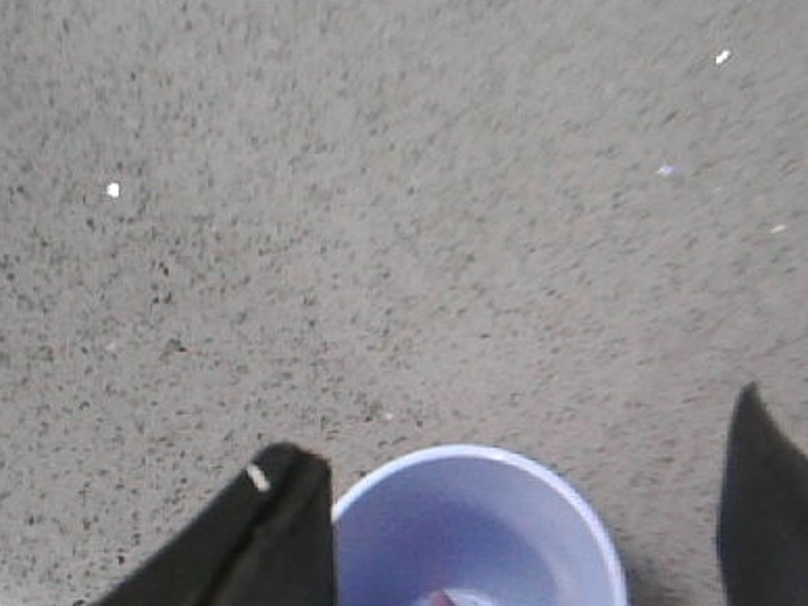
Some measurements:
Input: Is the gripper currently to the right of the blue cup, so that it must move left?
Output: Yes.
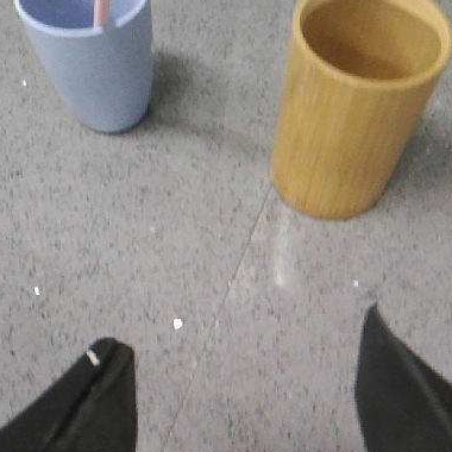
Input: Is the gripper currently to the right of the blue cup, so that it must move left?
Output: Yes.
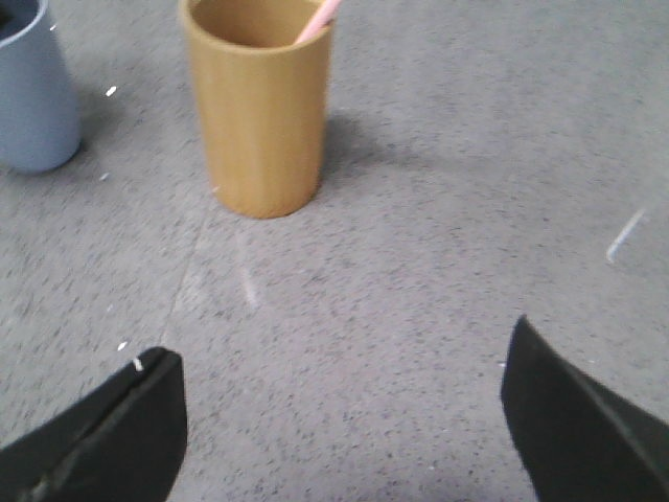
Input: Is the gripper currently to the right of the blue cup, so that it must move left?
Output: Yes.
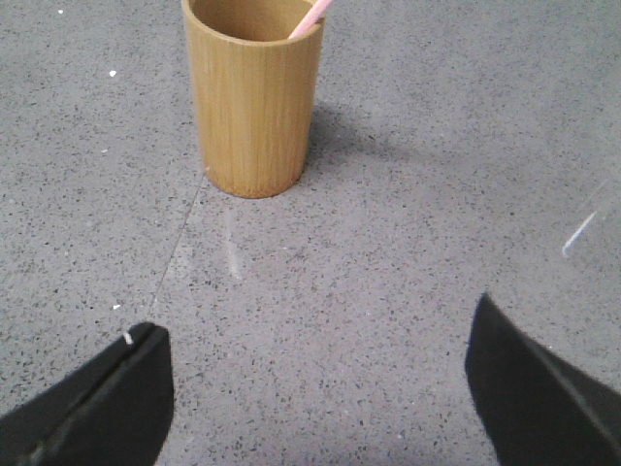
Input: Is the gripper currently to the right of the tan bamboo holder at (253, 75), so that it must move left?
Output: Yes.
